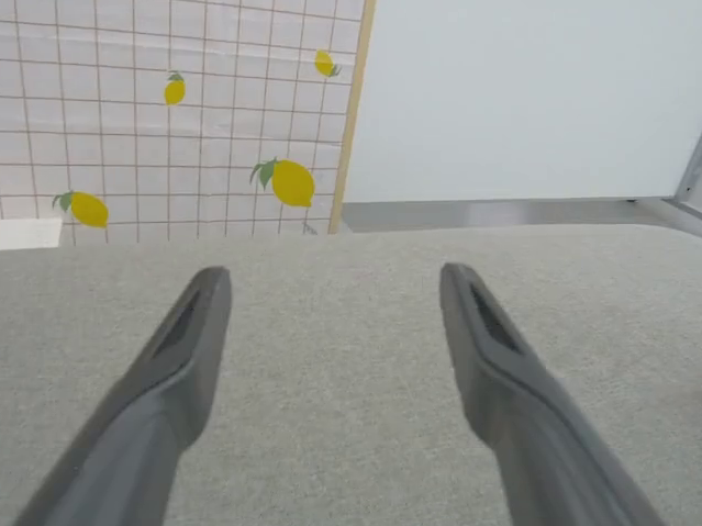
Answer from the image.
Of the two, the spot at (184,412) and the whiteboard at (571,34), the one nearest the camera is the spot at (184,412).
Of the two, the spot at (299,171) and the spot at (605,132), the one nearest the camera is the spot at (299,171).
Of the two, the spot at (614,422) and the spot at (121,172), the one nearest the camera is the spot at (614,422).
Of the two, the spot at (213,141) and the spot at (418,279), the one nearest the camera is the spot at (418,279).
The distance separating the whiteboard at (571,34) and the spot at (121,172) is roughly 1010 millimetres.
